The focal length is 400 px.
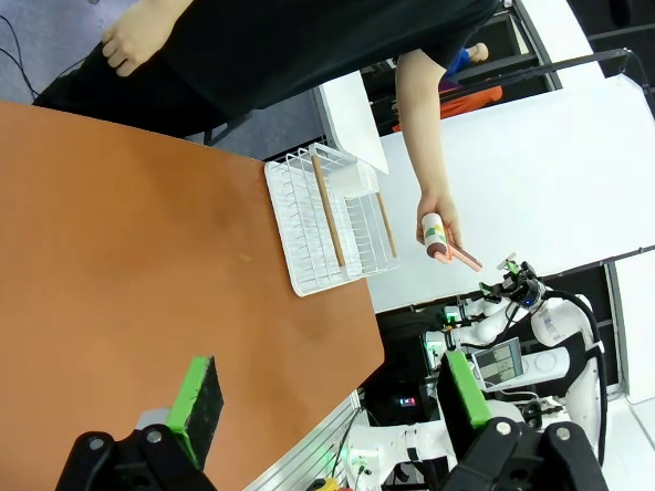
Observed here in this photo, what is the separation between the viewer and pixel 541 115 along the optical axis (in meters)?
2.038

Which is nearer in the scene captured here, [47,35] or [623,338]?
[47,35]

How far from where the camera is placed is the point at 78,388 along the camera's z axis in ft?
1.152

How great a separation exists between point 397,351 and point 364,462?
3.428 feet

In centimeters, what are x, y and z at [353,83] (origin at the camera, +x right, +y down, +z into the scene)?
(10.9, -67.7, 158.2)

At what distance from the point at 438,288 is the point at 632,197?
1342 mm

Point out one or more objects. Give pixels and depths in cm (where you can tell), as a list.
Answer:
- table (103, 258): 43.1 cm
- rack (331, 219)

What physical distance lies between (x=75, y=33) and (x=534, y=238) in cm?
256.0

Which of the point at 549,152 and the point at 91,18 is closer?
the point at 91,18

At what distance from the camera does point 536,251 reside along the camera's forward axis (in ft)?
7.015

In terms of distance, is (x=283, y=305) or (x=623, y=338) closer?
(x=283, y=305)

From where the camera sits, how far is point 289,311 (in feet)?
2.597

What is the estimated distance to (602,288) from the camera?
305.0cm

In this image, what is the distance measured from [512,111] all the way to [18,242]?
2.395m

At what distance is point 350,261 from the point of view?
1.149 meters

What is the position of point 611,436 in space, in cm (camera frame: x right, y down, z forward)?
(233.1, 154.9, 242.7)

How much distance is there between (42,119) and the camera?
0.372m

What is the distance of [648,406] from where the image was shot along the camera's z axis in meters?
2.556
